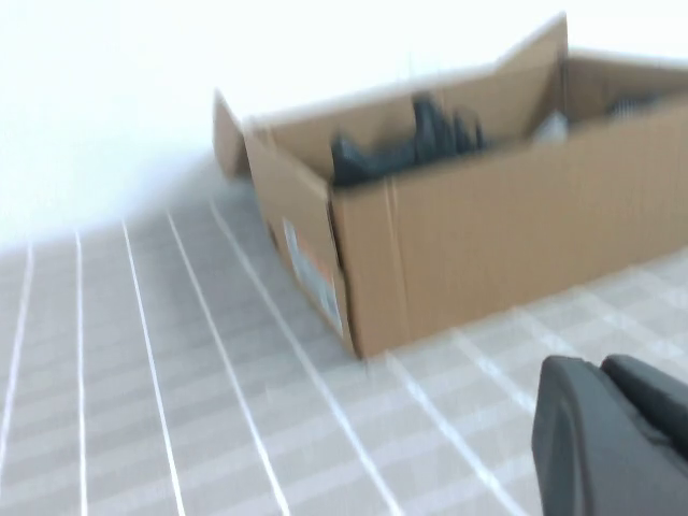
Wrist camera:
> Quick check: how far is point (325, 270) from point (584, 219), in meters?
~0.175 m
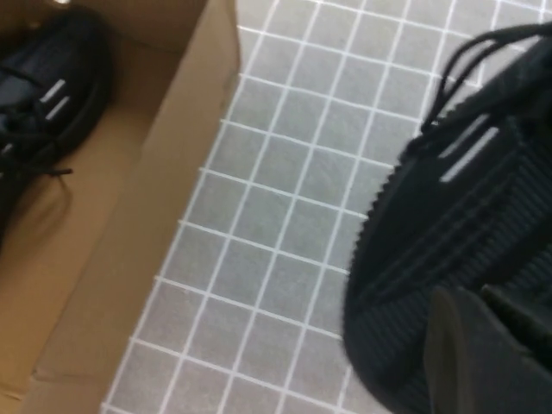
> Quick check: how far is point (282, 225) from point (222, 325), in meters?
~0.089 m
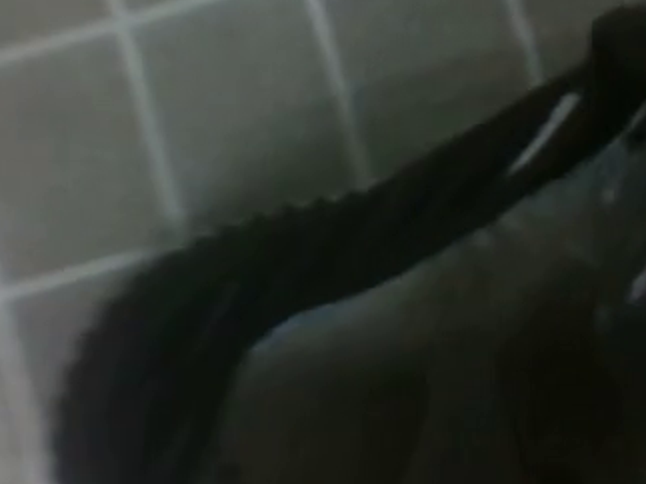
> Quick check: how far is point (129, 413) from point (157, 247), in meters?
~0.033 m
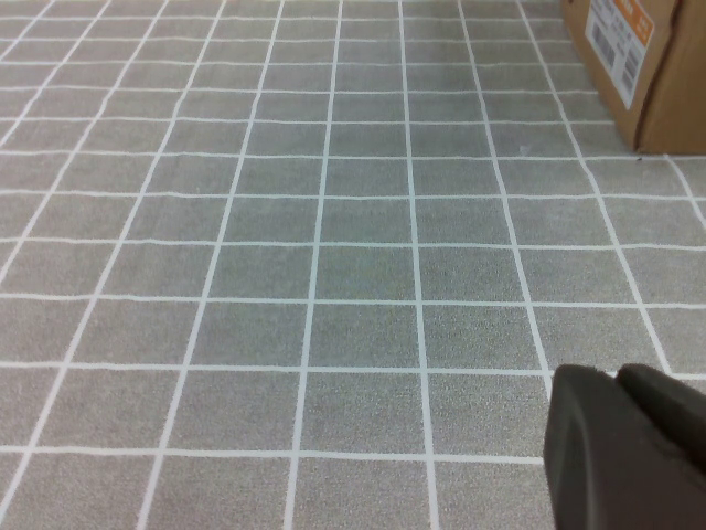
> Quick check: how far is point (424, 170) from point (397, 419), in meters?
~0.149 m
